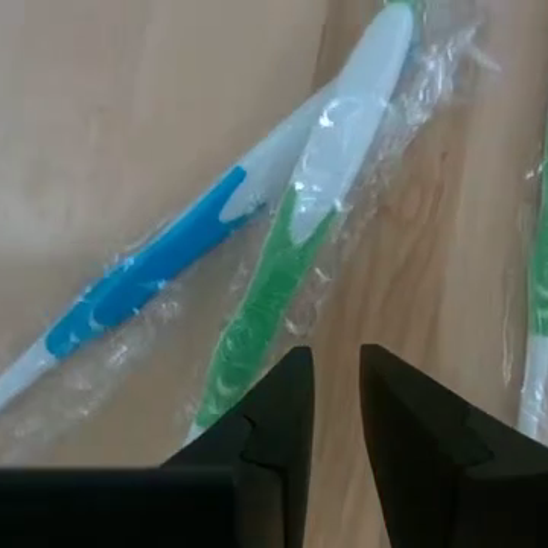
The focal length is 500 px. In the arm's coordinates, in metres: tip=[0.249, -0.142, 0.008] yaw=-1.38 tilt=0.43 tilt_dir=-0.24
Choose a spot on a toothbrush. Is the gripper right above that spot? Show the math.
Toothbrush: pixel (344, 130)
Where the gripper would land: (318, 353)
Offset right in the image ~ 0.005 m
Offset up in the image ~ 0.058 m
Image right, in the arm's axes = (cos(yaw), sin(yaw)) = (cos(-1.38), sin(-1.38)) = (0.190, -0.982)
Image up, in the arm's axes = (-sin(yaw), cos(yaw)) = (0.982, 0.190)
Move = offset right * image right + offset up * image up = 0.005 * (0.190, -0.982) + 0.058 * (0.982, 0.190) = (0.058, 0.006) m
New position = tip + move = (0.249, -0.142) + (0.058, 0.006) = (0.307, -0.136) m
Distance to move = sqrt(0.058**2 + 0.006**2) = 0.058 m
Lined up (within 0.02 m)? 0.058 >= 0.02, so no
